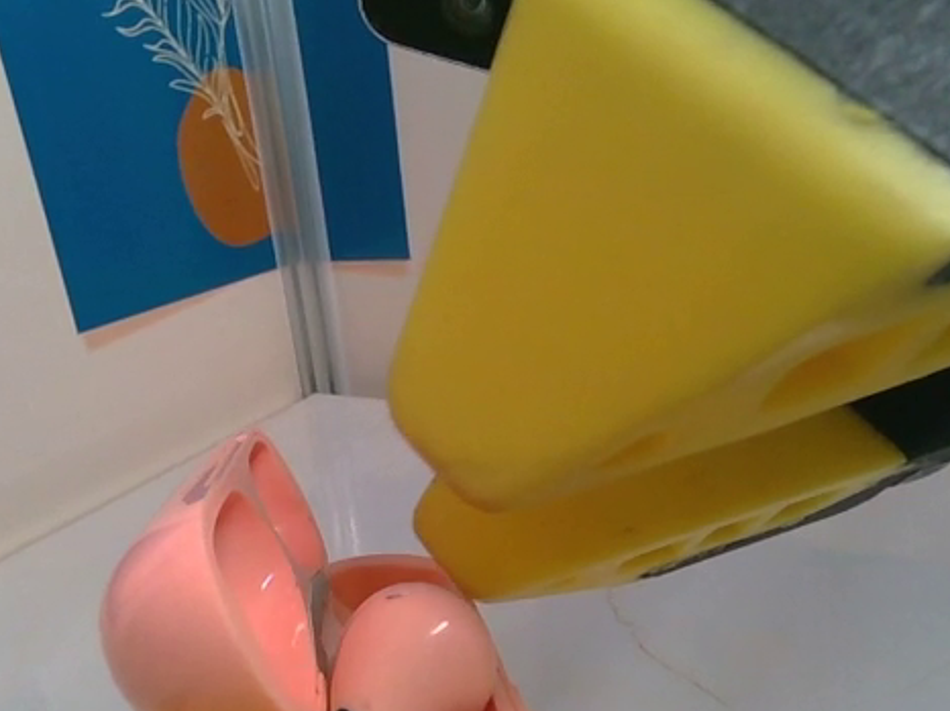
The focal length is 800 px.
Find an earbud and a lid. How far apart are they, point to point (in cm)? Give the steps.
Earbud: at (412, 687), depth ≈ 6.8 cm
Lid: at (213, 606), depth ≈ 5.9 cm
Difference across the image ≈ 1.7 cm
Depth difference = 6.8 − 5.9 = 0.9 cm
Distance = √(difference across the image² + depth difference²) = √(1.7² + 0.9²) = 1.9 cm
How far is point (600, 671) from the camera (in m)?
0.39
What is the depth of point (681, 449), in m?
0.06
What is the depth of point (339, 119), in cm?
77.1
